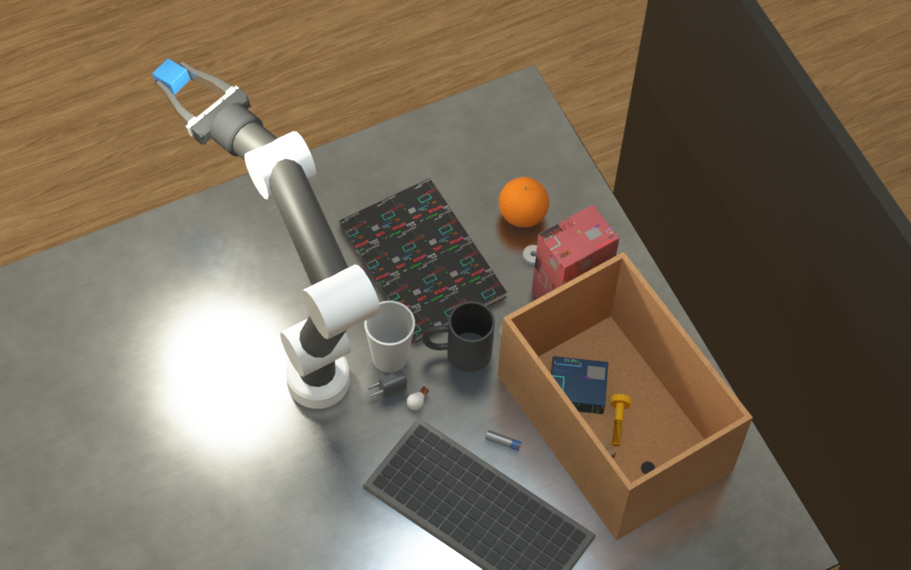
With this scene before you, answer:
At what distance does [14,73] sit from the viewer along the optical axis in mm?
4179

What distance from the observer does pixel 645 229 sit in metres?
3.52

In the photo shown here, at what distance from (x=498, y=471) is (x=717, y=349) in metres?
0.80

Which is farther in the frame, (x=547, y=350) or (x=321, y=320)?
(x=547, y=350)

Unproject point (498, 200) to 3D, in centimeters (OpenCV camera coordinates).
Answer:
(6.5, -12.7, 296.5)

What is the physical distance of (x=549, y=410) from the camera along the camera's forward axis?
2682mm

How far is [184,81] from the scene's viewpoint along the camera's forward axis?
2772 millimetres

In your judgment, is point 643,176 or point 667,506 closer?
point 667,506

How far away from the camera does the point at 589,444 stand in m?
2.60

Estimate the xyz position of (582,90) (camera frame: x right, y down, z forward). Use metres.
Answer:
(0.272, -0.416, 4.200)

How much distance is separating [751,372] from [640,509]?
0.72m

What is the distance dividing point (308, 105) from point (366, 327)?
4.939ft

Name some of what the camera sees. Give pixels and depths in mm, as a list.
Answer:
- keyboard (475, 506): 2701 mm
- mug (466, 336): 2843 mm

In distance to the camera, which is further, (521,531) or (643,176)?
(643,176)

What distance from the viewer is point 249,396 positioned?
9.153 ft

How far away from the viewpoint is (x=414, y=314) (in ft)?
9.34

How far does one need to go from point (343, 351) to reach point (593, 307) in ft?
1.22

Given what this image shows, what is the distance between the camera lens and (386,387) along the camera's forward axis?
2.76m
